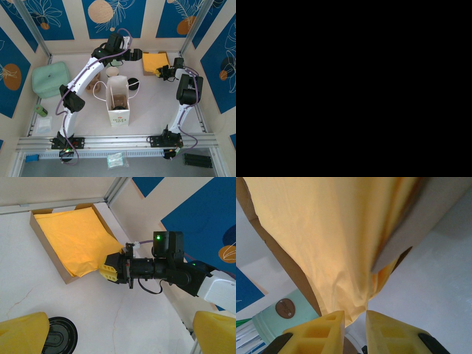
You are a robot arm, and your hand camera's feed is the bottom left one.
Identify whether the shallow cardboard box at 48,249 is left or right of the gripper in the image.

left

How far forward until the jaws are level with the napkins at 75,239? [inches]

13.7

Please report the left/right offset of the napkins at 75,239 from the gripper. [inches] Use signs: + is right.

-5.1

Still short of the shallow cardboard box at 48,249 after the jaws advance 8 inches straight ahead?

Yes

